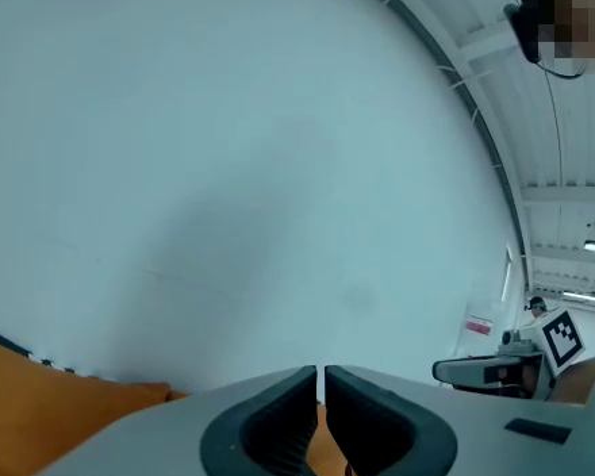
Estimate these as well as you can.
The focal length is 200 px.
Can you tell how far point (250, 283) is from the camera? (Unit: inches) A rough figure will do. 20 in.
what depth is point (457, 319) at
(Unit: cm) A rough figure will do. 108 cm.
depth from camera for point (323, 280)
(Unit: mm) 593 mm.
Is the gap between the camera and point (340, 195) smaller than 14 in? No.
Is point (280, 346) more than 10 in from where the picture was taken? Yes.
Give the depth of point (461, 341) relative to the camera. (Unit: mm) 1061 mm.
